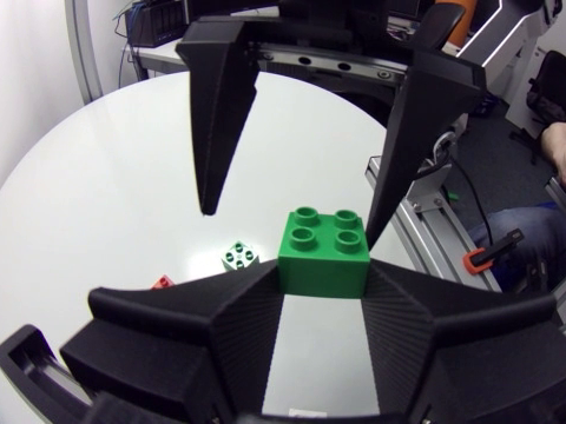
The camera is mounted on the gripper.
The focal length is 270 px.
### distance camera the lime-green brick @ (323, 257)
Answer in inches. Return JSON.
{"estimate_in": 3.6}

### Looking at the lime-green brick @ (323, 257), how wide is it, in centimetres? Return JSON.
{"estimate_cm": 3.2}

